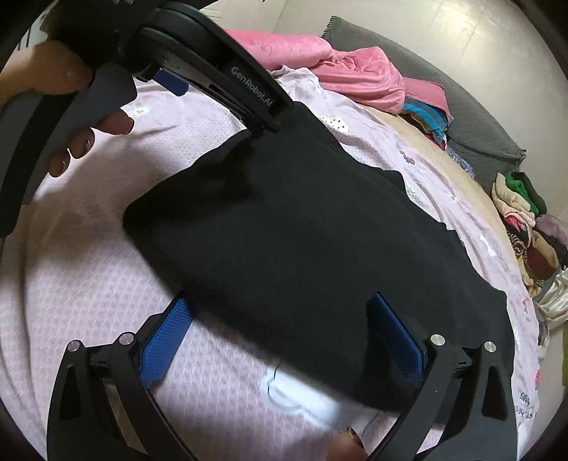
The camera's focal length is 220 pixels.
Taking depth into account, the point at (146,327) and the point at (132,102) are 11.9 in apart.
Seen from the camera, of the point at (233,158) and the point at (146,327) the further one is the point at (233,158).
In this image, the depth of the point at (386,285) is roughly 5.1 in.
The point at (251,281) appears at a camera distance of 4.1 in.
